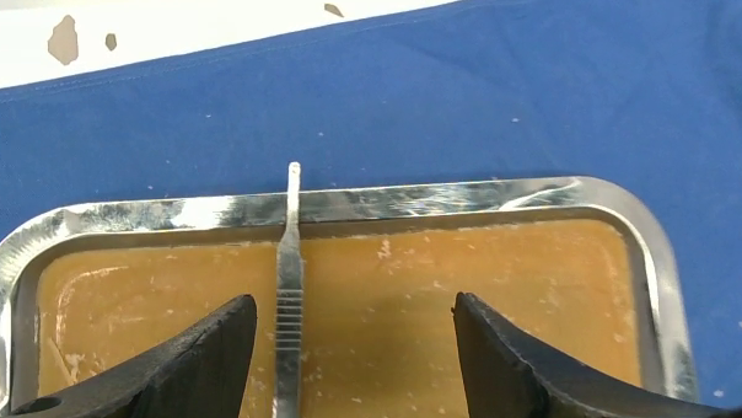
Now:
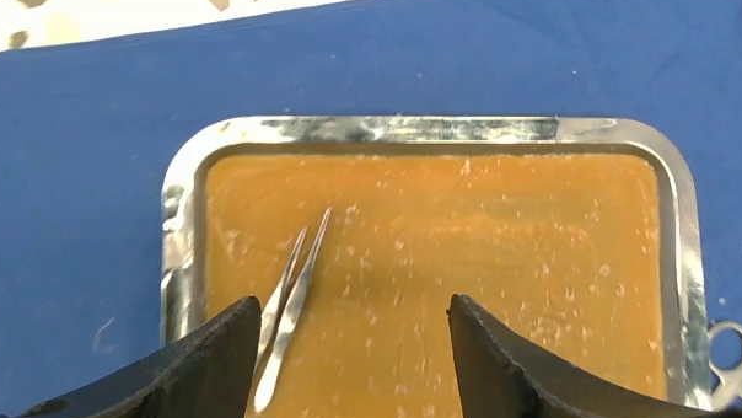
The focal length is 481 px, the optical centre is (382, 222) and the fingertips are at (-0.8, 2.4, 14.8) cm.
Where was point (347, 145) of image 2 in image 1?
[226, 231]
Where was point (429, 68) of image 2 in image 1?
[334, 124]
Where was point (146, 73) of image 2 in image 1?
out of view
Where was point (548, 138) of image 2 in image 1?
[487, 207]
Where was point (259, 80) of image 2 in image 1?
[113, 151]
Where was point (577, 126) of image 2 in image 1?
[522, 189]
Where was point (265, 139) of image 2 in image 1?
[118, 229]
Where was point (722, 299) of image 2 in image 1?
[719, 391]
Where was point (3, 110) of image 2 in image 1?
out of view
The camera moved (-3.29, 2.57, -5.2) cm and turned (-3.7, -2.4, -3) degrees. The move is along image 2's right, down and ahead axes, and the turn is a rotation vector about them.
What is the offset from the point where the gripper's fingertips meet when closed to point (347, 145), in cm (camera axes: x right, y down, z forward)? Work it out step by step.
Match in image 1: (226, 231)
Lens distortion: small
Without the rotation = (226, 231) rotated by (3.7, 2.4, 3) degrees = (248, 192)
Shift in x = 248 - 347 = -99 px
Pixels from centre = 248 - 382 = -134 px
Depth = (focal length * move right - pixels from centre * move ahead) / shift = (481 * (-3.29) - (-134) * (-5.2)) / (-99) = (-1582.49 - 696.8) / (-99) = -2279.29 / (-99) = 23.0 cm
Right of the camera = (x - centre x) * depth / focal length = (347 - 382) * 23.0 / 481 = -1.7 cm
Down from the camera = (y - centre y) * depth / focal length = (145 - 222) * 23.0 / 481 = -3.7 cm
Offset = (right, down, depth) - fingertips = (-1.7, -3.7, 23.0) - (-0.8, 2.4, 14.8) = (-0.9, -6.1, 8.2) cm
Is that point where the fingertips would close? no
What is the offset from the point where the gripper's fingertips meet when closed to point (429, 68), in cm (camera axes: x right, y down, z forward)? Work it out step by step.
Match in image 1: (334, 124)
Lens distortion: small
Without the rotation = (334, 124) rotated by (3.7, 2.4, 3) degrees = (360, 90)
Shift in x = 360 - 429 = -69 px
Pixels from centre = 360 - 382 = -22 px
Depth = (focal length * move right - pixels from centre * move ahead) / shift = (481 * (-3.29) - (-22) * (-5.2)) / (-69) = (-1582.49 - 114.4) / (-69) = -1696.89 / (-69) = 24.6 cm
Right of the camera = (x - centre x) * depth / focal length = (429 - 382) * 24.6 / 481 = 2.4 cm
Down from the camera = (y - centre y) * depth / focal length = (68 - 222) * 24.6 / 481 = -7.9 cm
Offset = (right, down, depth) - fingertips = (2.4, -7.9, 24.6) - (-0.8, 2.4, 14.8) = (3.2, -10.3, 9.8) cm
Is that point where the fingertips would close? no
